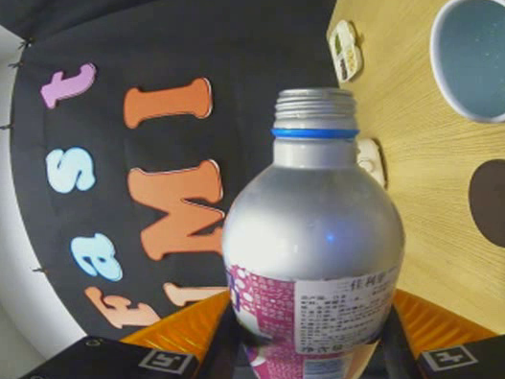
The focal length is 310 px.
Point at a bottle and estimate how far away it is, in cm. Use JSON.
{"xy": [312, 245], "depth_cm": 8.3}
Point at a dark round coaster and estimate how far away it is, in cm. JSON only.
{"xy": [504, 202], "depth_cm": 19.8}
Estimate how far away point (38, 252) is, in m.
0.808
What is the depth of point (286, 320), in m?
0.090
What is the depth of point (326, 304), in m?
0.087
